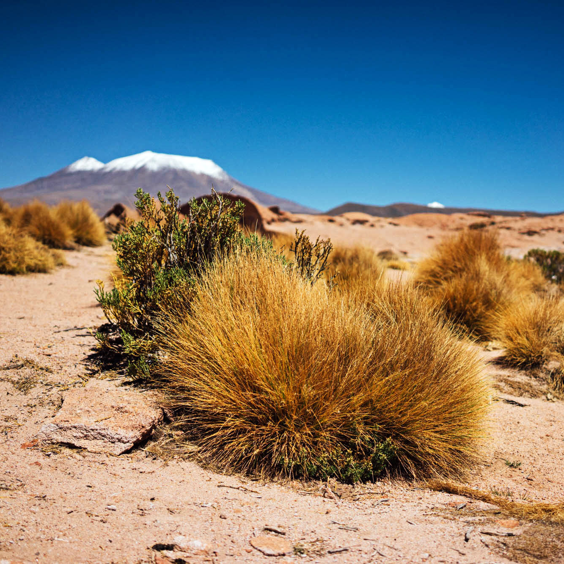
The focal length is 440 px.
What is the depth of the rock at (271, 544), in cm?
189.3
